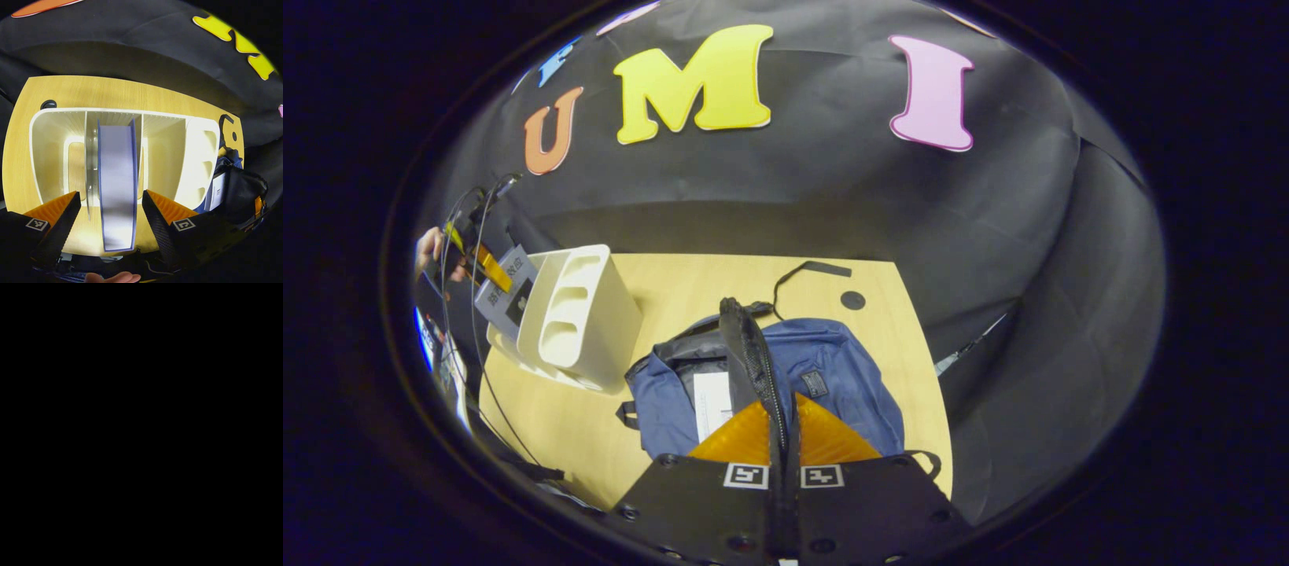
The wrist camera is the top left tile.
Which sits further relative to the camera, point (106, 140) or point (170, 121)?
point (170, 121)

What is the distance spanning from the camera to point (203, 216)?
7.4 centimetres

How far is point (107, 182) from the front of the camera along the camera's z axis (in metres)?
0.099

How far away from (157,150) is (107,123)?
0.164 meters

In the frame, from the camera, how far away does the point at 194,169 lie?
225 millimetres

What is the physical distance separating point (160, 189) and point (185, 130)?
0.555 feet

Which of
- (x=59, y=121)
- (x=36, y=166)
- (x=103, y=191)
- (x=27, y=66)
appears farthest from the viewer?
(x=27, y=66)

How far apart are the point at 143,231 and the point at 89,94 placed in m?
0.545

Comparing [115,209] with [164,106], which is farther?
[164,106]

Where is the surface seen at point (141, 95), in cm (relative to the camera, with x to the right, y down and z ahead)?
(0.6, -17.7, 40.0)

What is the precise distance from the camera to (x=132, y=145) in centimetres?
11.1

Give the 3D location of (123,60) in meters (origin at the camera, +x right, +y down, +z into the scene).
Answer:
(-0.035, -0.266, 0.287)

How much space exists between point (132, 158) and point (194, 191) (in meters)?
0.214

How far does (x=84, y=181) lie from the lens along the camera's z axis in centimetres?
29.0

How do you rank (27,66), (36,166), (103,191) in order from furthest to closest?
1. (27,66)
2. (36,166)
3. (103,191)

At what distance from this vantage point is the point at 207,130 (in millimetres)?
225

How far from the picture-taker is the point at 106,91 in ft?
1.181

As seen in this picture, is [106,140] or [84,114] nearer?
[106,140]

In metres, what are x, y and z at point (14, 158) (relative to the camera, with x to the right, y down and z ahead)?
(-0.358, 0.056, 0.216)

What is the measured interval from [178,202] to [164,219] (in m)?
0.167

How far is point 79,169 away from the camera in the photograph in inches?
11.33

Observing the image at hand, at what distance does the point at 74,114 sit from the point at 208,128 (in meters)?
0.238

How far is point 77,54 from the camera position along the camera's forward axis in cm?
23.6
